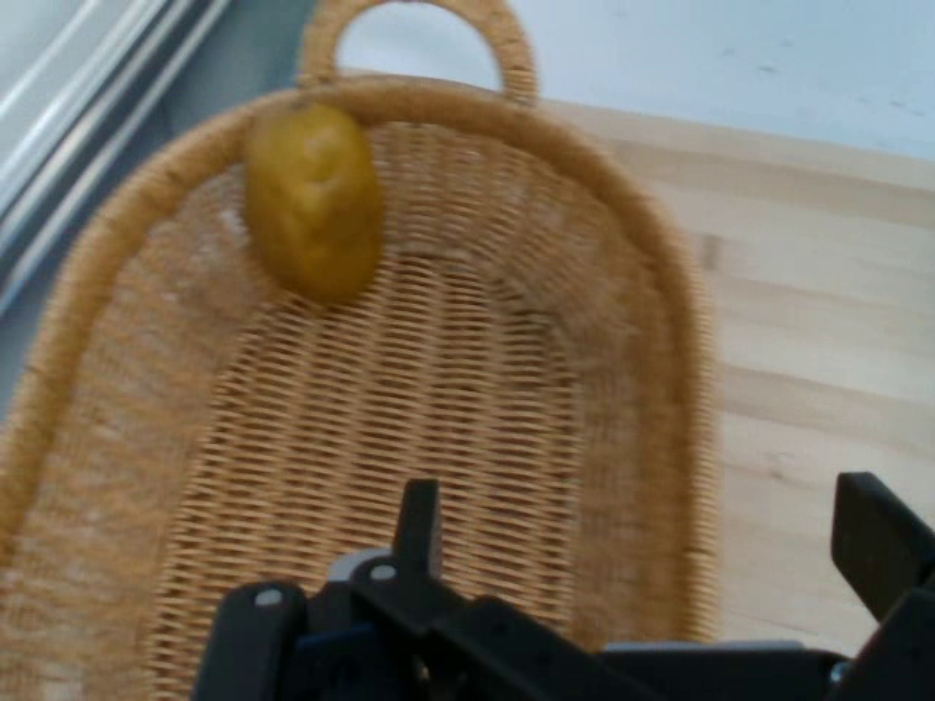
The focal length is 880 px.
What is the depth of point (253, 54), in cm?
81.1
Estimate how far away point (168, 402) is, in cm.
39.6
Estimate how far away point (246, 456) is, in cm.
39.4
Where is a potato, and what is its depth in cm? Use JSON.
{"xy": [310, 197], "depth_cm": 36.5}
